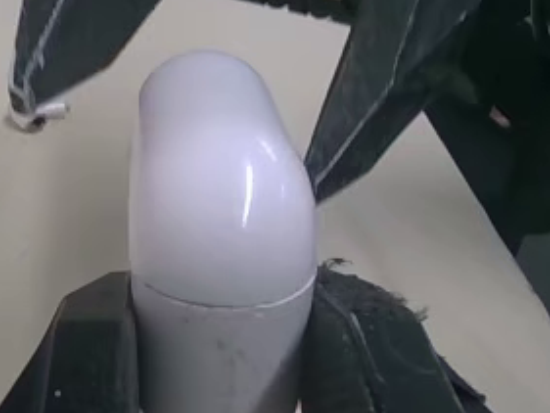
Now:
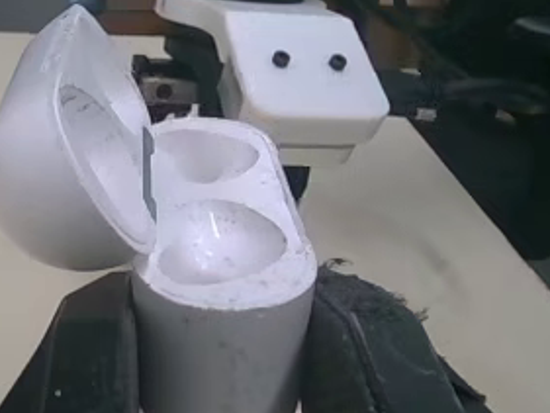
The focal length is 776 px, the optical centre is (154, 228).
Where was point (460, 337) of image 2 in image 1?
[450, 322]
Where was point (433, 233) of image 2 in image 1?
[435, 215]
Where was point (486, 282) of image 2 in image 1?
[482, 272]
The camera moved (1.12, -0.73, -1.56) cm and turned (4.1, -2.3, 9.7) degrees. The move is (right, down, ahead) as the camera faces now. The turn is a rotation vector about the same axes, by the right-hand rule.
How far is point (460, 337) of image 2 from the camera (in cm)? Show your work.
In image 1: (450, 322)
Lens distortion: small
Corrected for the turn = (450, 322) rotated by (-4.1, 2.3, -9.7) degrees = (506, 325)
Parallax in x = 506 - 460 = 46 px
Pixels from centre = 506 - 154 = 352 px
Depth = (focal length × move right - pixels from centre × move ahead) / parallax = (776 × 1.12 - 352 × (-1.56)) / 46 = (869.12 - (-549.12)) / 46 = 1418.24 / 46 = 30.8 cm
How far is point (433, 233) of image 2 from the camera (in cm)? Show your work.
In image 1: (435, 215)
Lens distortion: small
Corrected for the turn = (435, 215) rotated by (-4.1, 2.3, -9.7) degrees = (469, 220)
Parallax in x = 469 - 433 = 36 px
Pixels from centre = 469 - 154 = 315 px
Depth = (focal length × move right - pixels from centre × move ahead) / parallax = (776 × 1.12 - 315 × (-1.56)) / 36 = (869.12 - (-491.4)) / 36 = 1360.52 / 36 = 37.8 cm
